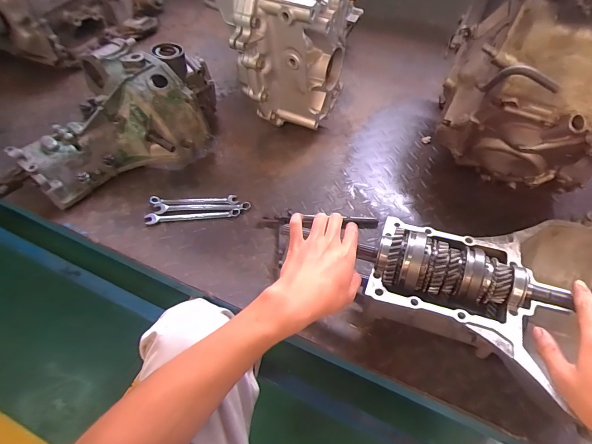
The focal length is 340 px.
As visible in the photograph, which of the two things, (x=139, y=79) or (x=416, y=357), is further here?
(x=139, y=79)

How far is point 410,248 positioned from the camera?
0.424 metres

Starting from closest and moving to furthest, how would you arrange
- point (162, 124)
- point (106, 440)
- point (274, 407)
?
point (106, 440) → point (162, 124) → point (274, 407)

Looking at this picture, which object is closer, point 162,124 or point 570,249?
point 570,249

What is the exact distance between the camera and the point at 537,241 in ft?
1.630

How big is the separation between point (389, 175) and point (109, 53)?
1.944 feet

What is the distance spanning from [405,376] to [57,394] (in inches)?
42.26

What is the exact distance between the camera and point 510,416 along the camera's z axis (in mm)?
435

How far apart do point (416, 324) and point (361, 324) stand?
8.0 cm

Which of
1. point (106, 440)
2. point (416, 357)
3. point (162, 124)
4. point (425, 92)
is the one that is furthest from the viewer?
point (425, 92)

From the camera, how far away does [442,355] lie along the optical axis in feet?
1.564

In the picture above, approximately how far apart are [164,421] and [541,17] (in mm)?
686

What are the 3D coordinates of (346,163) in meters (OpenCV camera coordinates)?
(0.106, -0.123, 0.719)

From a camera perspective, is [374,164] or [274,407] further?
[274,407]

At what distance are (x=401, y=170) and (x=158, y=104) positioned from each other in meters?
0.498

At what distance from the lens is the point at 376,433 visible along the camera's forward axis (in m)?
0.982

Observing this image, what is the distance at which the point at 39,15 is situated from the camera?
731 millimetres

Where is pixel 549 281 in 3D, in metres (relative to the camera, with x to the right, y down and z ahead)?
(0.377, 0.089, 0.510)

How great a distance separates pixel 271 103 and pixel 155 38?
588 millimetres

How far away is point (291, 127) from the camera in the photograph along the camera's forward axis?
0.775 meters

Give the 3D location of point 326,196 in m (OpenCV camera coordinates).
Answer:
(0.058, -0.049, 0.661)

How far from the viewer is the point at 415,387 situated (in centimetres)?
45.3

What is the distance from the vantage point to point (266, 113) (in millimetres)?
697
